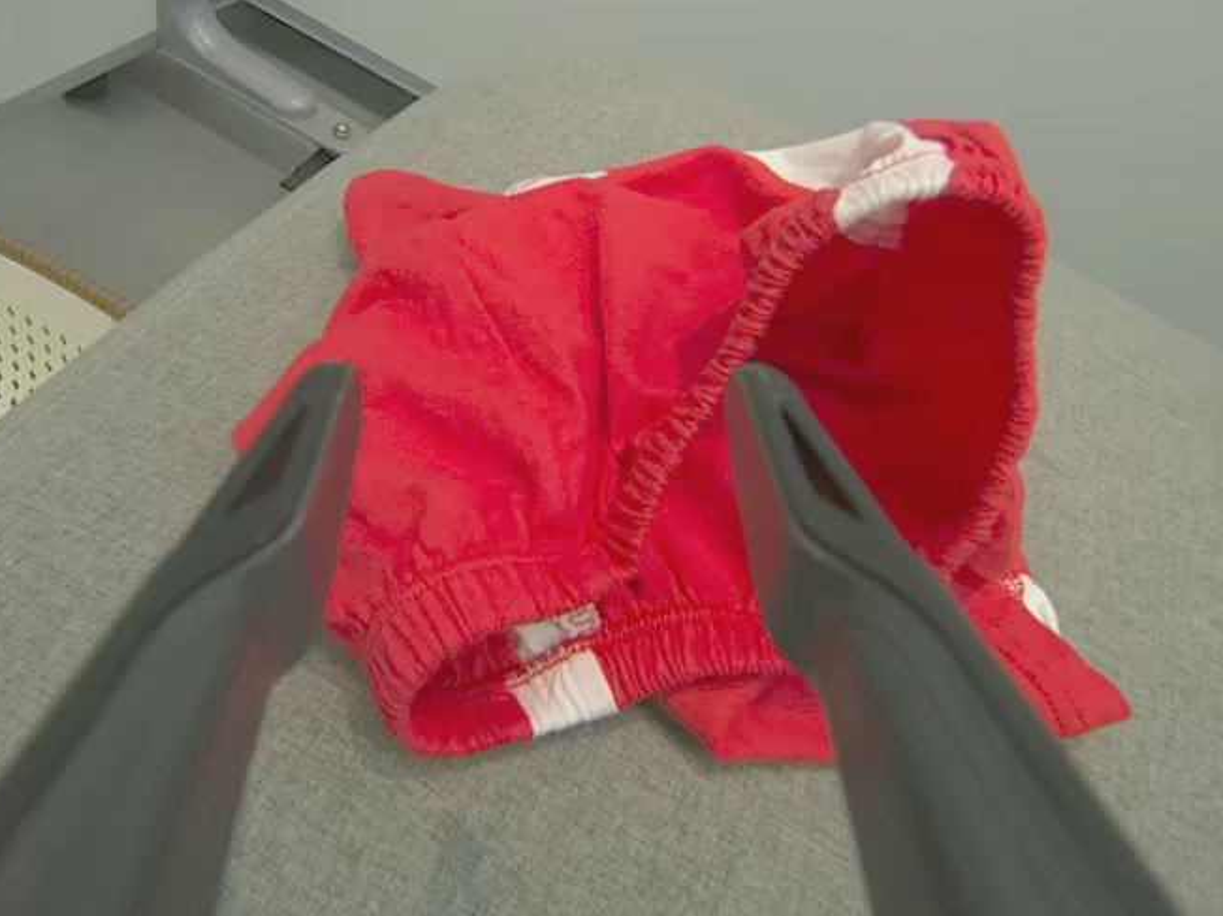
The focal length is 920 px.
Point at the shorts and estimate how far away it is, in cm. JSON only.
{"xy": [685, 433], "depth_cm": 19.6}
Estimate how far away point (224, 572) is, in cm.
7.5
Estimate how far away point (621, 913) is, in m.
0.189
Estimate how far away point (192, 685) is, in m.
0.067
